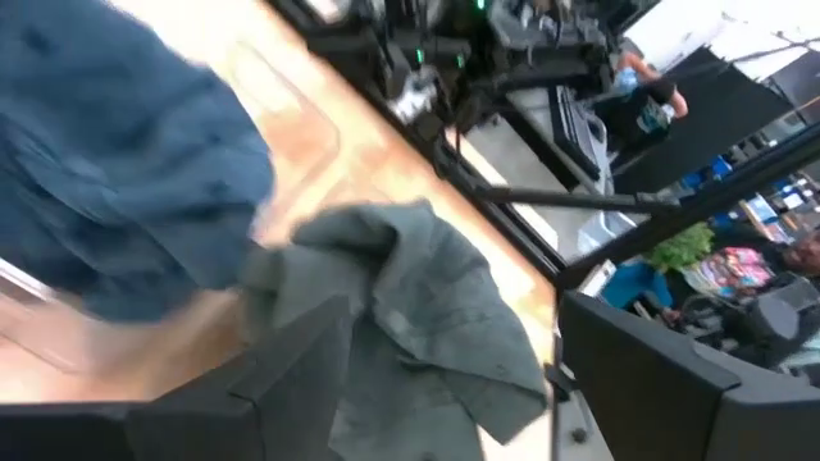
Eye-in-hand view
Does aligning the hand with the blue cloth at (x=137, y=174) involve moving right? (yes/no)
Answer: No.
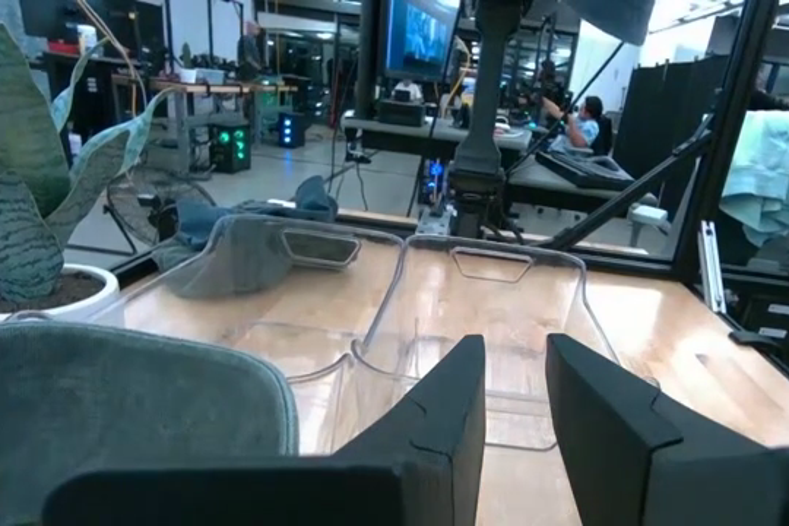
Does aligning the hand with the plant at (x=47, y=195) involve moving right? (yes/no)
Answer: No.
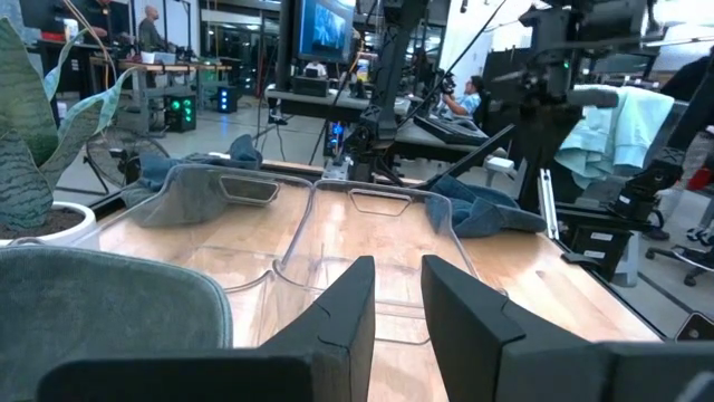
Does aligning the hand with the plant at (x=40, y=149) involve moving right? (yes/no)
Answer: No.
